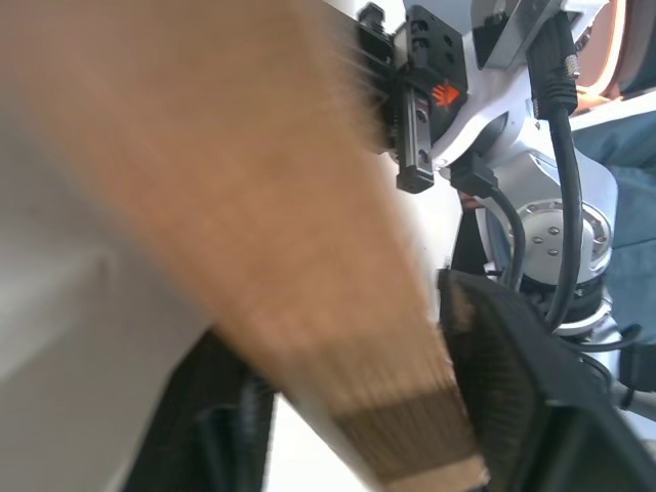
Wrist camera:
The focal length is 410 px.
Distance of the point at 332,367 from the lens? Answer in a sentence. The distance between the lens and the point at 332,367 is 64 millimeters.
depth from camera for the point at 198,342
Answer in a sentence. From the viewpoint of this photo, the point at 198,342 is 70 millimeters away.
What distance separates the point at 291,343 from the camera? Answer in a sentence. The scene depth at the point at 291,343 is 61 millimeters.
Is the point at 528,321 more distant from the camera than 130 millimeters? No
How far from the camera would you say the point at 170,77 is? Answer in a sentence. The point at 170,77 has a depth from the camera of 58 millimeters.
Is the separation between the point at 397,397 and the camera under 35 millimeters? No
